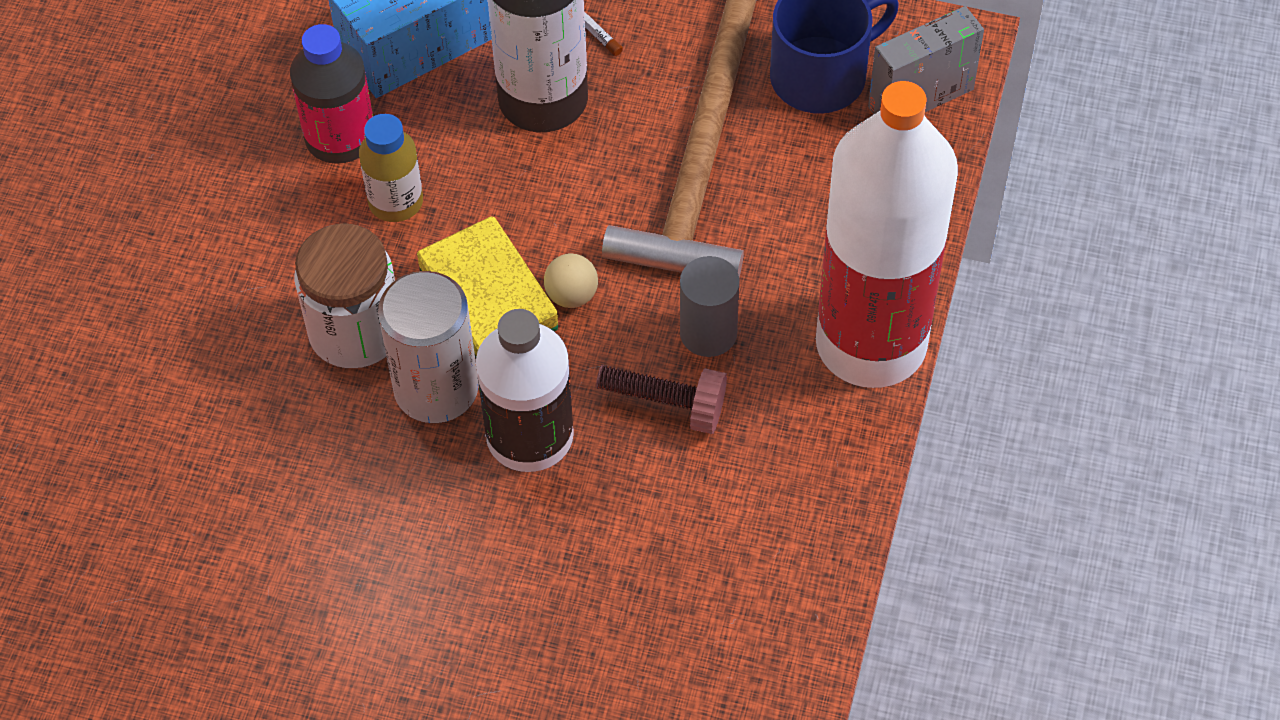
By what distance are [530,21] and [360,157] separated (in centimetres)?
17.3

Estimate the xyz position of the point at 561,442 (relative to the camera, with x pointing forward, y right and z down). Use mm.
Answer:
(1820, -59, 62)

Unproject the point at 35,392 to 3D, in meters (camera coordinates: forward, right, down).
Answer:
(1.876, -0.472, 0.025)

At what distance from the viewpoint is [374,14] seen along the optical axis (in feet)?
6.476

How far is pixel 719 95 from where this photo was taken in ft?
6.519

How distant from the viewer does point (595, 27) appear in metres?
2.044

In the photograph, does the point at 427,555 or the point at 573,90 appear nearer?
the point at 427,555

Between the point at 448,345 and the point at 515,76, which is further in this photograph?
the point at 515,76

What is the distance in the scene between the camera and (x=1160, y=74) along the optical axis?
294.5 centimetres

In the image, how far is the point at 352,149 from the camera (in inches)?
77.75

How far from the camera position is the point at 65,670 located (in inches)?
69.06

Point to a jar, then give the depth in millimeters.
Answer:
(343,293), 1798 millimeters

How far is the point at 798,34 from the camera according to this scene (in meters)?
2.035

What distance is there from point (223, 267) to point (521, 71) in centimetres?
28.7

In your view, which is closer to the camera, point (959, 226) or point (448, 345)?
point (448, 345)

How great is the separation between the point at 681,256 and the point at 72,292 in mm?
488

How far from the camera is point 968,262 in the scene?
9.209 feet

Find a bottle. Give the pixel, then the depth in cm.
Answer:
[330,95], 191.0 cm

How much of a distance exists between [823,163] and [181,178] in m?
0.529
